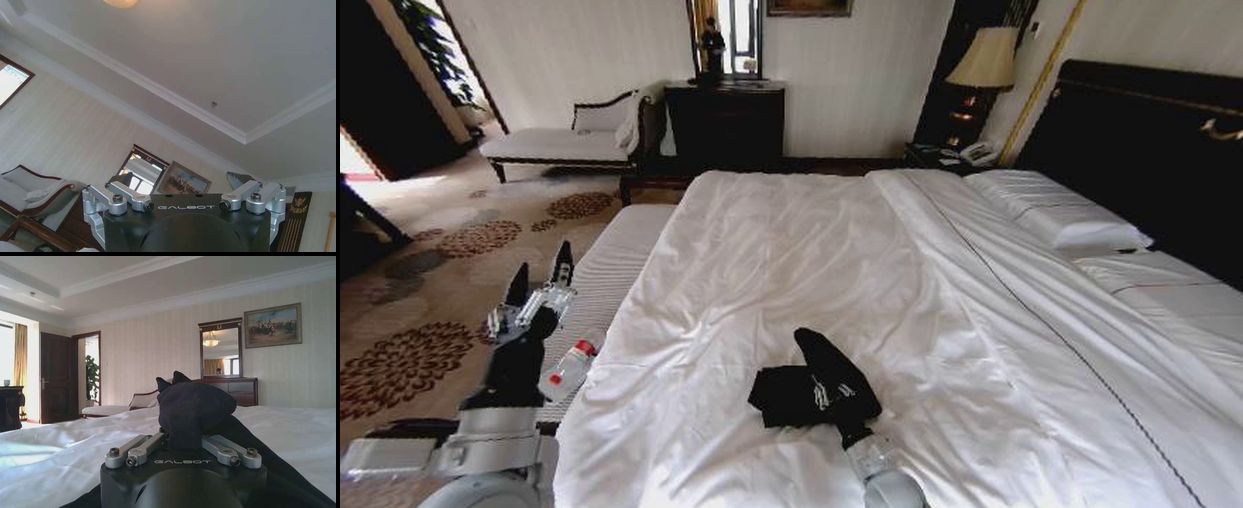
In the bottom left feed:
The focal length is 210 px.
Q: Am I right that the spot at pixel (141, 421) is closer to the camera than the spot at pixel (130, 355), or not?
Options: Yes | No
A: Yes
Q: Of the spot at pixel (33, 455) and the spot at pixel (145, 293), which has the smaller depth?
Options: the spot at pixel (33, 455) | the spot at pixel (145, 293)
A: the spot at pixel (33, 455)
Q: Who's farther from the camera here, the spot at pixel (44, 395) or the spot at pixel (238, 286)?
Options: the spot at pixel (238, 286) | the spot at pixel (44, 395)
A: the spot at pixel (44, 395)
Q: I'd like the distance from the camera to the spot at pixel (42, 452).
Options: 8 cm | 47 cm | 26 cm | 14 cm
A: 47 cm
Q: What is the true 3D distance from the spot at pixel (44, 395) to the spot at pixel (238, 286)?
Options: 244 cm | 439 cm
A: 439 cm
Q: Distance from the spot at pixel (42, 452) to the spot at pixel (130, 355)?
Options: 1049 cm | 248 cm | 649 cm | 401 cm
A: 401 cm
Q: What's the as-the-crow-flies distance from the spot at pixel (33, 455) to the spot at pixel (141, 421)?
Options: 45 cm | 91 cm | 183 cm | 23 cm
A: 45 cm
